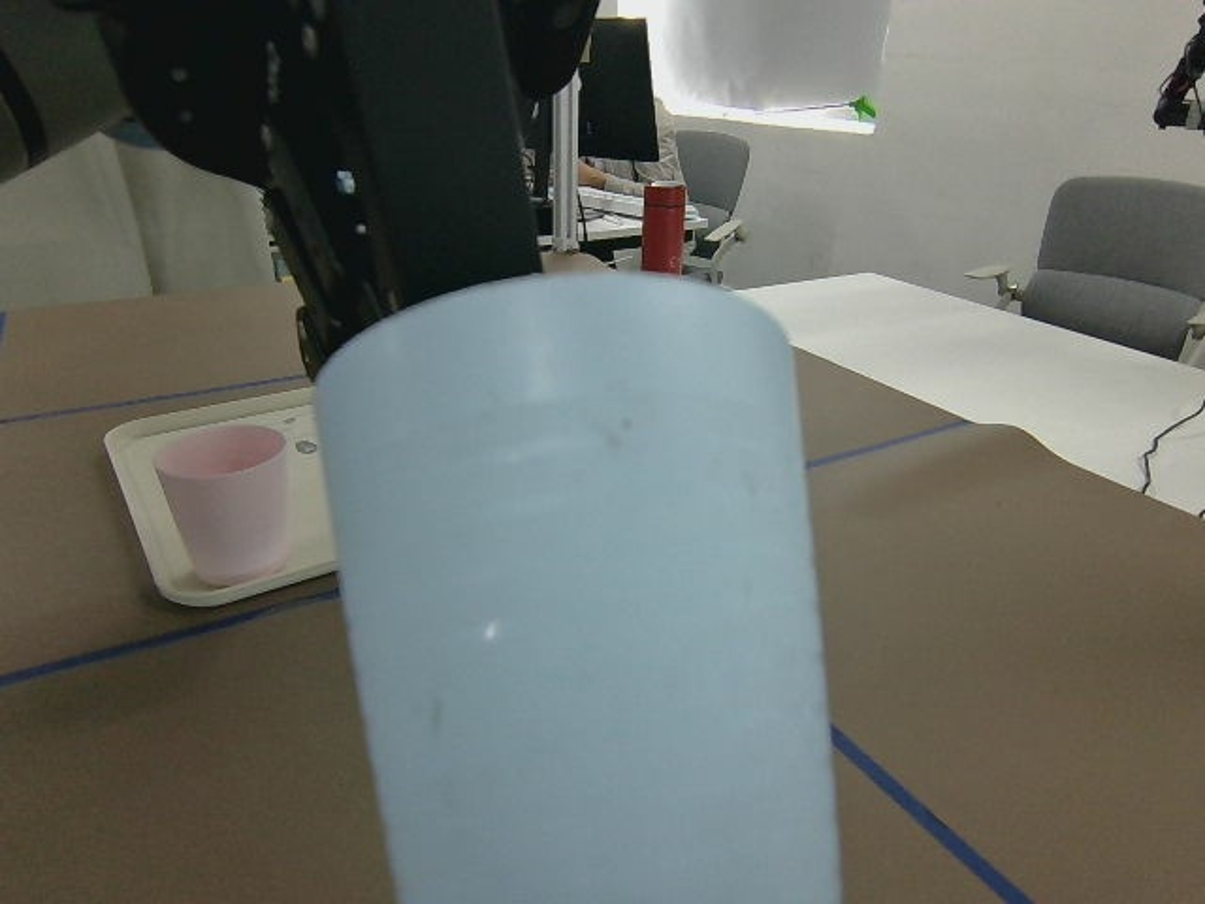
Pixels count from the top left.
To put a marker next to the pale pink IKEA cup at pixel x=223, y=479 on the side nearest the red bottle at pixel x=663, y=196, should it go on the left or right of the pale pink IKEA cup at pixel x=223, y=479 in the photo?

Right

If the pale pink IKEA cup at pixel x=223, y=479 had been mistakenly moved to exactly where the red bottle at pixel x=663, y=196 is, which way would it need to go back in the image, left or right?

Left

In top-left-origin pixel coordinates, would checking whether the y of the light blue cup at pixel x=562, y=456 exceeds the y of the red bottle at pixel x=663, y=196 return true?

Yes

